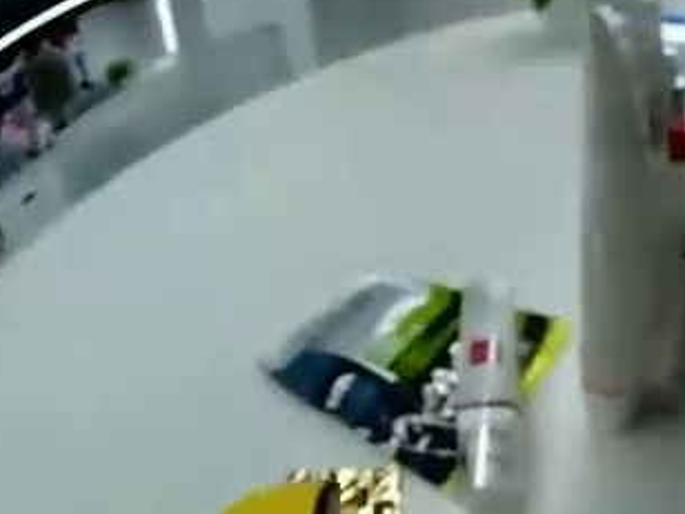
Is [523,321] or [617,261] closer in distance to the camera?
[617,261]

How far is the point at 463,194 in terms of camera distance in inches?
15.77

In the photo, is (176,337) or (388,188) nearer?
(176,337)

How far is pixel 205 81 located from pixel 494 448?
2027 mm

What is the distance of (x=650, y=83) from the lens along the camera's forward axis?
0.106 m

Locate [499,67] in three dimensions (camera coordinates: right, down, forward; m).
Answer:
(0.253, -0.337, 0.753)

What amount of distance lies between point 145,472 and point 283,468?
105mm

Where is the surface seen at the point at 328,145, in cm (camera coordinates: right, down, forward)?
(-2.5, -14.3, 61.2)

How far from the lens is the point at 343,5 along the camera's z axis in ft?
9.621

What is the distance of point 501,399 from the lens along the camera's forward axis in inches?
7.41

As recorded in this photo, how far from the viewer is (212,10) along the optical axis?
7.506 feet

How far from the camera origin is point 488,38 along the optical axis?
1030 millimetres

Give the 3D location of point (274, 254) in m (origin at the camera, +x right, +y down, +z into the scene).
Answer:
(-0.061, -0.002, 0.415)

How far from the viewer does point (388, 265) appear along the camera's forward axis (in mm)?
346

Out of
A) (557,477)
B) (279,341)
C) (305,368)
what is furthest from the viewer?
(279,341)

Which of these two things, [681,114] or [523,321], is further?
[523,321]

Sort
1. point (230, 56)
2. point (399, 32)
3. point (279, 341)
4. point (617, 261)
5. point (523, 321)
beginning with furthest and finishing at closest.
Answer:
point (399, 32) > point (230, 56) > point (279, 341) > point (523, 321) > point (617, 261)

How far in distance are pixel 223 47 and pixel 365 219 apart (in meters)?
1.760

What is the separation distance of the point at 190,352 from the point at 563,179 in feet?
1.119

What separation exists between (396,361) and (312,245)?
0.168 m

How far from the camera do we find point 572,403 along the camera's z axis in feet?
0.660

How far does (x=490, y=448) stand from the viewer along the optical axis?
17.5 centimetres

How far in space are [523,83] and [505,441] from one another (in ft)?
2.022
